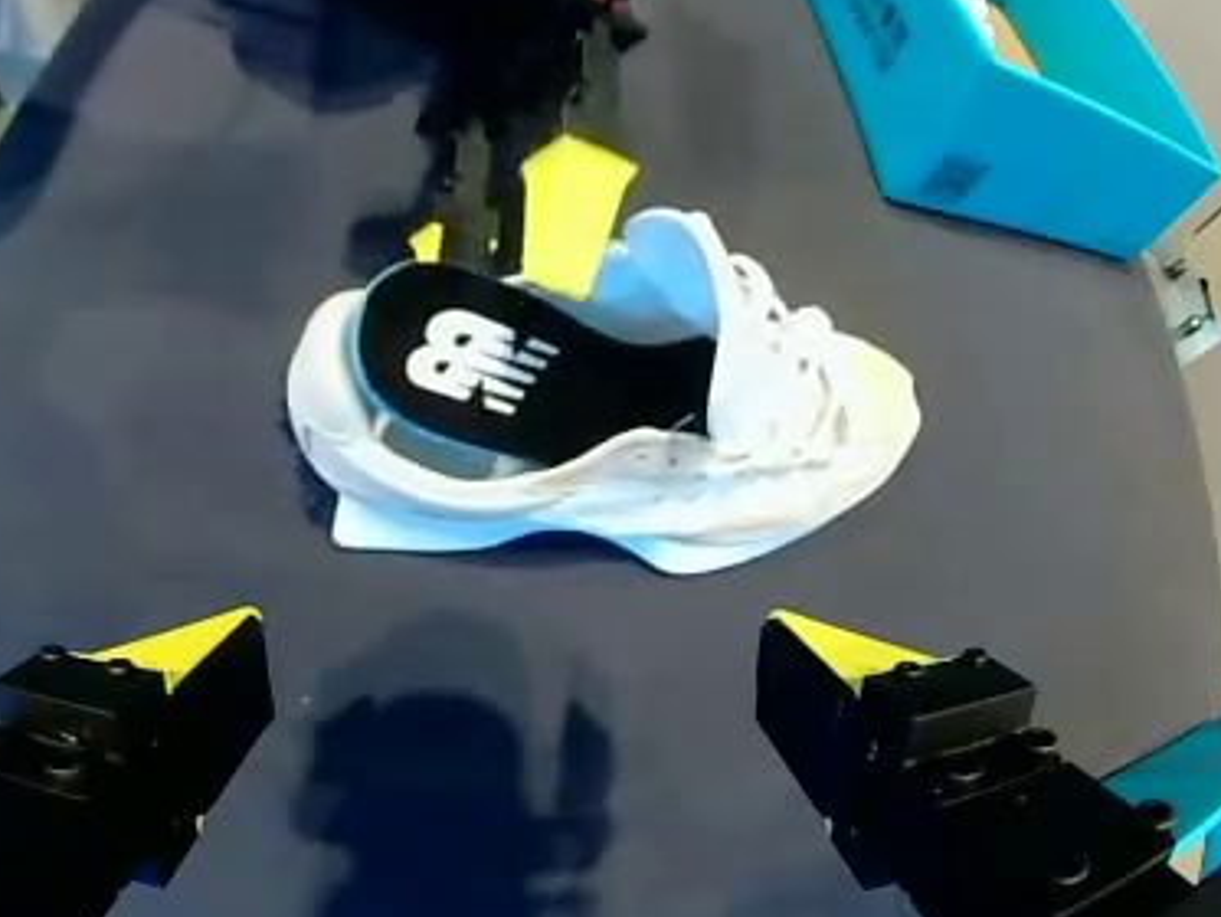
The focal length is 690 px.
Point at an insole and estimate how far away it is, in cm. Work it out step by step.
Position in the image: (466, 355)
Edge pixels: (508, 453), (550, 305)
Span in the image = √((550 − 508)² + (453 − 305)²) = 154 px
Real span ≈ 5.3 cm
Depth = focal length × real span ÷ span in the image = 690 × 5.3 ÷ 154 = 23.7 cm
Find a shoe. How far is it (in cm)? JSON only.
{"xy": [672, 417], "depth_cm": 23.3}
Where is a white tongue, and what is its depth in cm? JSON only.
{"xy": [679, 253], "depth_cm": 20.4}
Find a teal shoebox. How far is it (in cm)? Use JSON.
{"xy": [1078, 149], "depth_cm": 33.3}
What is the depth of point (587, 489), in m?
0.231
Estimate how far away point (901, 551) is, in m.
0.319
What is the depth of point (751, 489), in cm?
26.7
